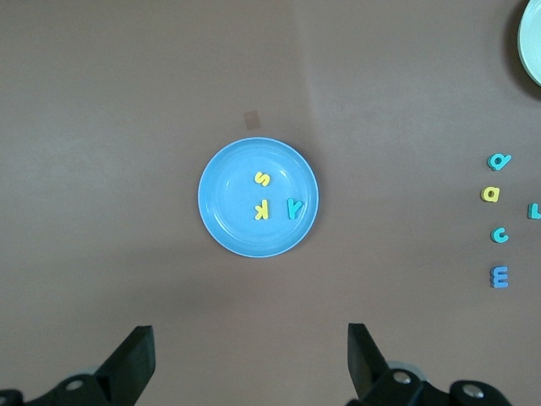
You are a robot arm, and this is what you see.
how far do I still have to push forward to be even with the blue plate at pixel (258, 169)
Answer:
approximately 16 in
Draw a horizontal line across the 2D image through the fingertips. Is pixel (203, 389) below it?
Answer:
yes
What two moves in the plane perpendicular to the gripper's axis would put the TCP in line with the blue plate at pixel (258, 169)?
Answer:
left 1 in / up 4 in
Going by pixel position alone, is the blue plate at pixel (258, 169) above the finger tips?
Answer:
yes
